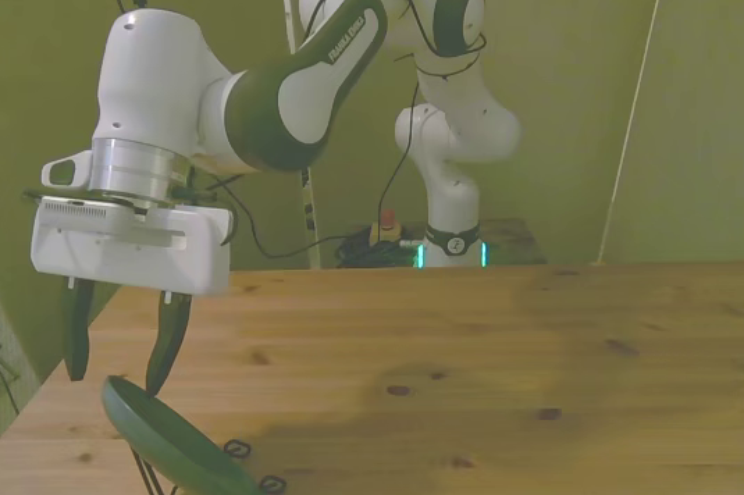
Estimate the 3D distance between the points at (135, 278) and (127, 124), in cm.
13.4
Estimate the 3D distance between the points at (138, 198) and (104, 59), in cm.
12.4
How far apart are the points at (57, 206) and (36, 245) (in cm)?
4.4
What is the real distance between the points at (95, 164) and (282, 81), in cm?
17.9
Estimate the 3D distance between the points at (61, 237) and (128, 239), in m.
0.075
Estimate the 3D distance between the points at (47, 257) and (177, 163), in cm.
15.7
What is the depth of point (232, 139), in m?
0.492
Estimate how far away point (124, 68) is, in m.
0.463
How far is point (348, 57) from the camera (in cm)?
53.8
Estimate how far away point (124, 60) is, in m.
0.463
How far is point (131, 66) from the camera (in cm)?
46.2
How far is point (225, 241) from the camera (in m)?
0.493
